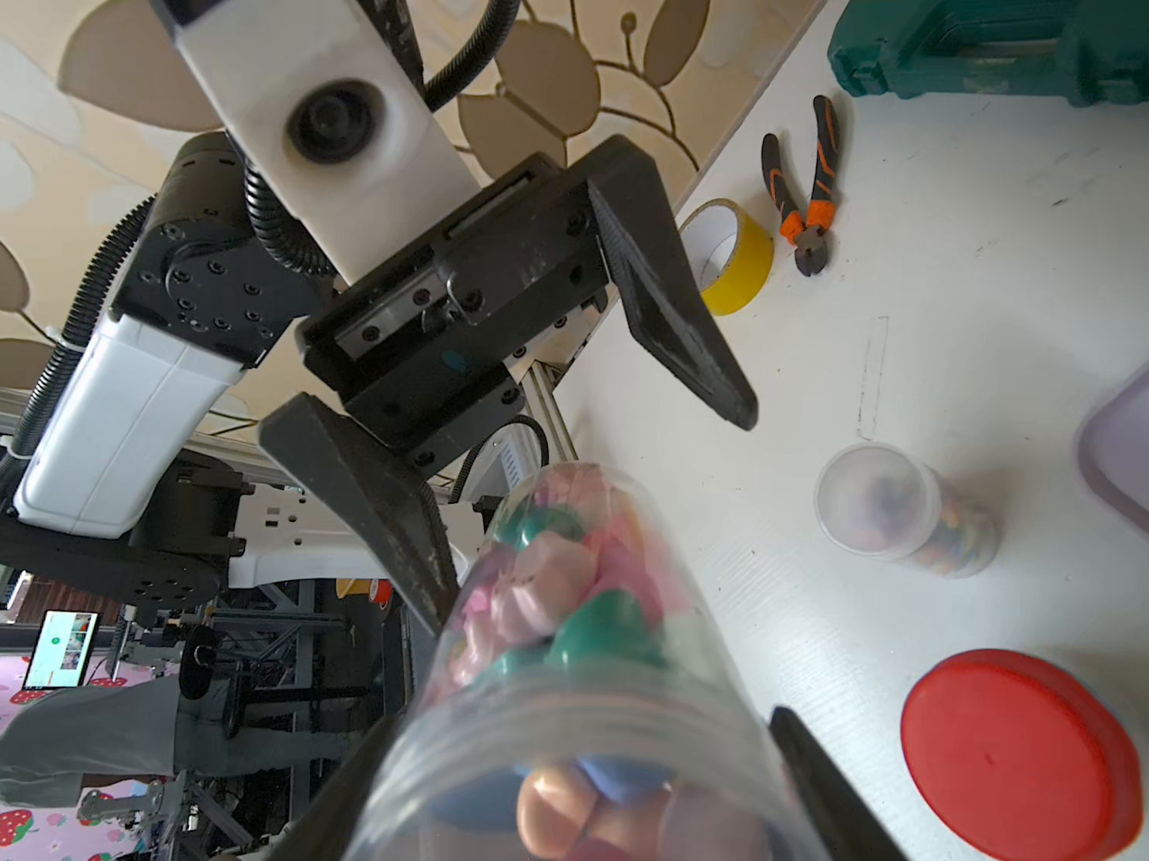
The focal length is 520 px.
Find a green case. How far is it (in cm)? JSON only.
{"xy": [1129, 52], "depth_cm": 27.4}
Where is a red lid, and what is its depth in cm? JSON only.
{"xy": [1021, 758], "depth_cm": 19.0}
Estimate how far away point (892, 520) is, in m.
0.250
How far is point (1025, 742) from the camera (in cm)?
19.0
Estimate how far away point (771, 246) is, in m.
0.481
